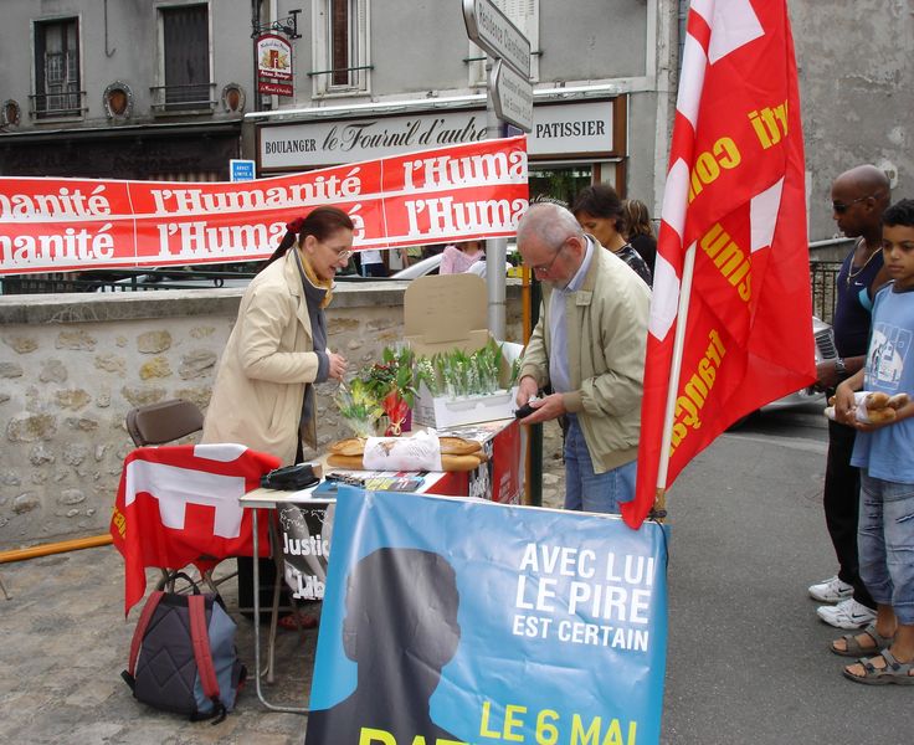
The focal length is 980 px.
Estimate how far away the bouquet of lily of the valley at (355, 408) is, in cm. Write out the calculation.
Opposite edges: (347, 380), (376, 435)
Real span ≈ 26.1 cm
Span in the image = √((376 − 347)² + (435 − 380)²) = 62 px
Distance from the camera = focal length × real span ÷ span in the image = 980 × 26.1 ÷ 62 = 412.5 cm
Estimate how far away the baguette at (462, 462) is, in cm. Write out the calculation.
Opposite edges: (441, 461), (483, 461)
Real span ≈ 16.1 cm
Span in the image = 483 − 441 = 42 px
Distance from the camera = focal length × real span ÷ span in the image = 980 × 16.1 ÷ 42 = 375.7 cm
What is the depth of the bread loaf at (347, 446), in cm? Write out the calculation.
Opposite edges: (330, 447), (364, 447)
Real span ≈ 13.6 cm
Span in the image = 364 − 330 = 34 px
Distance from the camera = focal length × real span ÷ span in the image = 980 × 13.6 ÷ 34 = 392.0 cm
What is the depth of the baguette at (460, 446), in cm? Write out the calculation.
Opposite edges: (439, 445), (481, 446)
Real span ≈ 16.5 cm
Span in the image = √((481 − 439)² + (446 − 445)²) = 42 px
Distance from the camera = focal length × real span ÷ span in the image = 980 × 16.5 ÷ 42 = 385.0 cm
